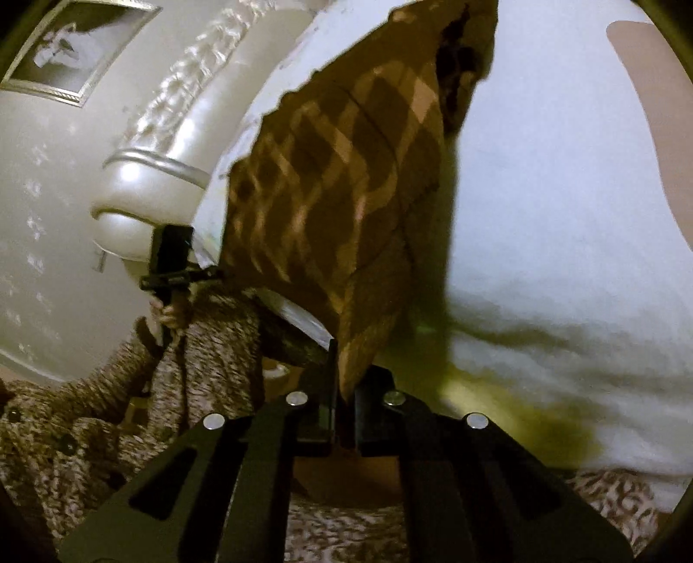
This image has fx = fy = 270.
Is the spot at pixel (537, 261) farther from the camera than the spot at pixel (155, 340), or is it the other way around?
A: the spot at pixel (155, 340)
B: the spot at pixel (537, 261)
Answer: A
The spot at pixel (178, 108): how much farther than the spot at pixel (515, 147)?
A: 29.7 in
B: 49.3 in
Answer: A
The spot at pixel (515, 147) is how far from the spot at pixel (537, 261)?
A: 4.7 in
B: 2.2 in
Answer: B
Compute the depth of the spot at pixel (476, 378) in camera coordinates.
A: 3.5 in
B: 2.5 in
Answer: A
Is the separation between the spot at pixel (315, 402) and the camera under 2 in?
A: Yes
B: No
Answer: B
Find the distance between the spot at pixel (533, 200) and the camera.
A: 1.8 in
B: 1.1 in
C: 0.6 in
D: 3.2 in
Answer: D
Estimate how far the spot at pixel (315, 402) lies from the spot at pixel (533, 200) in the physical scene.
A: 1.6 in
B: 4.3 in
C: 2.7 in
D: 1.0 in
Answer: B
